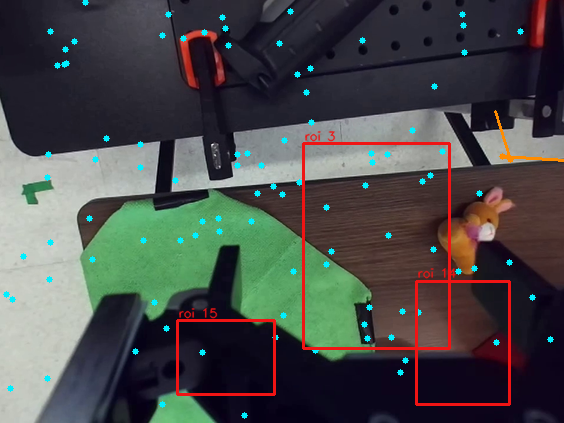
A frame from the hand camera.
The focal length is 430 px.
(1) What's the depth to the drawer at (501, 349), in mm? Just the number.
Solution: 462
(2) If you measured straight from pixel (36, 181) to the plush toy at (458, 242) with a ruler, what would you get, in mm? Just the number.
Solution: 1033
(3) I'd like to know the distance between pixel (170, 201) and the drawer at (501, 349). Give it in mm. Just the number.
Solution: 379
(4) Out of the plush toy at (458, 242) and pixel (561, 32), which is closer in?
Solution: pixel (561, 32)
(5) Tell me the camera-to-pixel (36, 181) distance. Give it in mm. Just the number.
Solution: 1080
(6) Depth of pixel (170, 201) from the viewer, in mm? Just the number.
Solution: 394
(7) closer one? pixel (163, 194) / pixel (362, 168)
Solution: pixel (163, 194)
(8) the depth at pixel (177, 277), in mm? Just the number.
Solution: 411
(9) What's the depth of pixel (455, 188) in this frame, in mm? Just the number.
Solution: 418
